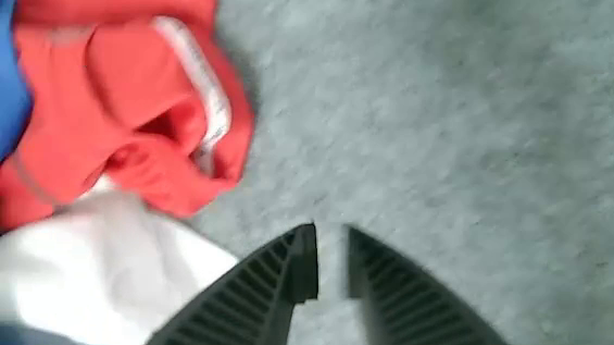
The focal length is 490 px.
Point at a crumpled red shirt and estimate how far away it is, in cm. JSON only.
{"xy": [121, 98], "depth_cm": 22.0}
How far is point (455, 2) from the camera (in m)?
0.254
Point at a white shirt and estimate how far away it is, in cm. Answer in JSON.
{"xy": [103, 272], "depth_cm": 23.0}
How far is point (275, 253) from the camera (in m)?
0.117
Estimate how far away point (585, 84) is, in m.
0.250
